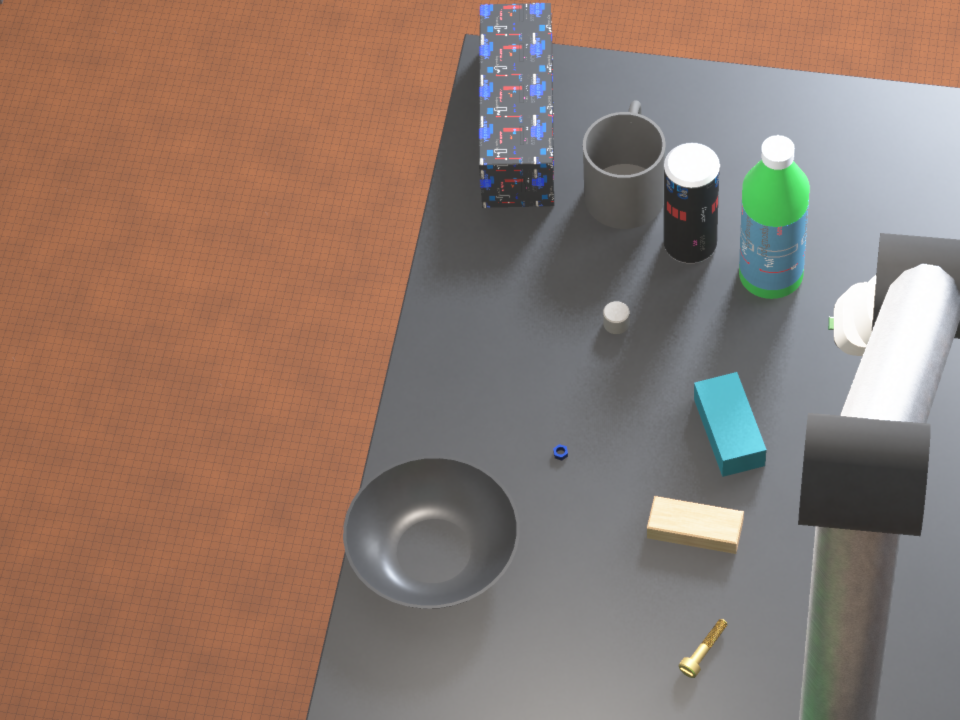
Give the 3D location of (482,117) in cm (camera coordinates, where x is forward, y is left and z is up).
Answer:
(311.3, -0.2, 24.2)

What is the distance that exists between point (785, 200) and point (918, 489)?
2.848 ft

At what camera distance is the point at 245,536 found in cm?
396.0

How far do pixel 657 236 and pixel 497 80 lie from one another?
226 millimetres

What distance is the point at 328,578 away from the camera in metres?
3.921

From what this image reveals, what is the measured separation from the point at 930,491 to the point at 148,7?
1.870m

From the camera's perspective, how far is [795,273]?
3.043 m

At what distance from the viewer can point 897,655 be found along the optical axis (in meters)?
2.841

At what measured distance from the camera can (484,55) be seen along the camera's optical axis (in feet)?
10.358

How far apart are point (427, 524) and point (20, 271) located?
1419 mm

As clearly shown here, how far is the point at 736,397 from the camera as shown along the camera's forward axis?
296.8cm

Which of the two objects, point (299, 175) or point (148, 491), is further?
point (299, 175)

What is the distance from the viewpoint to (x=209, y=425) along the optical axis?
159.65 inches

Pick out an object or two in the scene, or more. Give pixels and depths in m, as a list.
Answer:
- box (516, 105): 3.120 m

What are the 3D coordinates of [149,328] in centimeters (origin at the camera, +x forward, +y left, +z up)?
(414.4, 43.9, 4.2)

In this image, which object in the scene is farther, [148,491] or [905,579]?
[148,491]

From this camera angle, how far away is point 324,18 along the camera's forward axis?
4426mm

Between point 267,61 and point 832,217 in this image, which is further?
point 267,61
